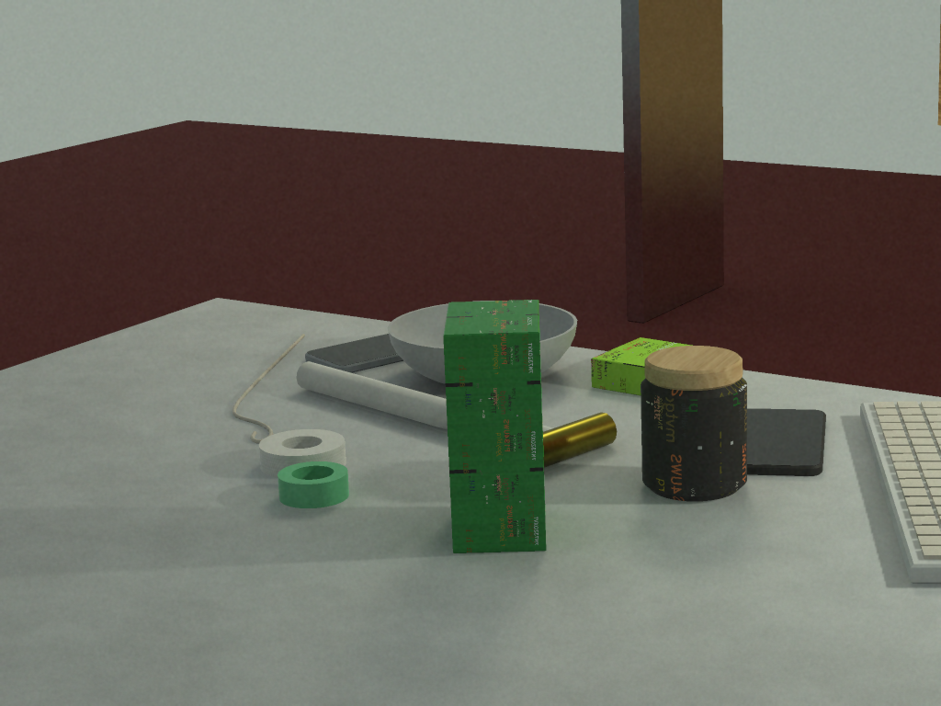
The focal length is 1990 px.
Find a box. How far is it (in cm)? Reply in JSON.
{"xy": [494, 426], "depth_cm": 134.9}
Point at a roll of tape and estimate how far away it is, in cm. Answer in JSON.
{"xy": [300, 449], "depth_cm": 155.2}
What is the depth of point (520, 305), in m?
1.40
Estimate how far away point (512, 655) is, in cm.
120.8
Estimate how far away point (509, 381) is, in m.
1.34
